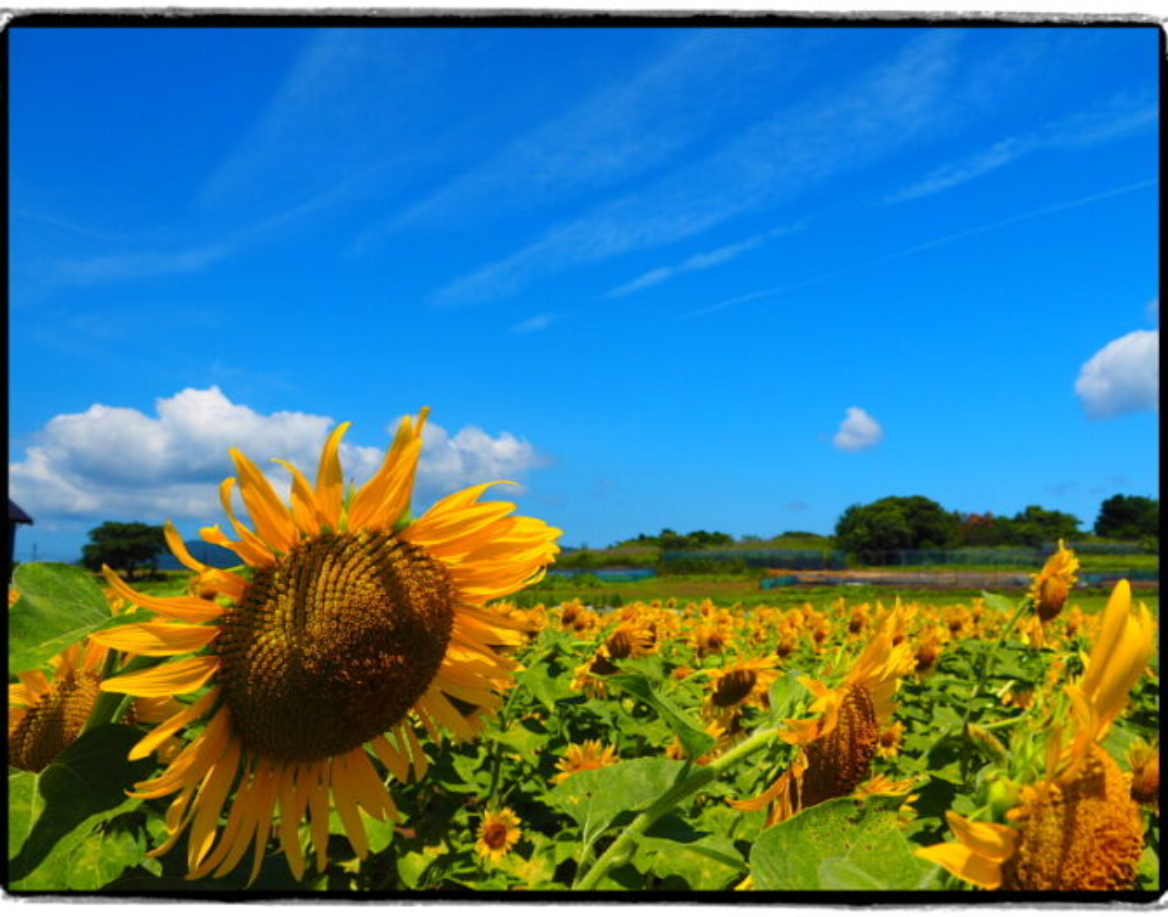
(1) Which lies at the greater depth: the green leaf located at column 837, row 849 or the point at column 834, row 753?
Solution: The farther one is the point at column 834, row 753.
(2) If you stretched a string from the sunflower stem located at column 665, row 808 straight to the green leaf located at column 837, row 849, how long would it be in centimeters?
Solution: About 18.6 centimeters apart.
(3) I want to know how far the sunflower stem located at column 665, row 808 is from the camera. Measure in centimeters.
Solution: 117.4 centimeters or so.
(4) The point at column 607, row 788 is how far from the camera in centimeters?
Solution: 127.4 centimeters or so.
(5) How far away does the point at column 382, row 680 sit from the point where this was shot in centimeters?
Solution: Its depth is about 117.4 centimeters.
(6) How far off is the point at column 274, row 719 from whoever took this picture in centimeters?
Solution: 117.0 centimeters.
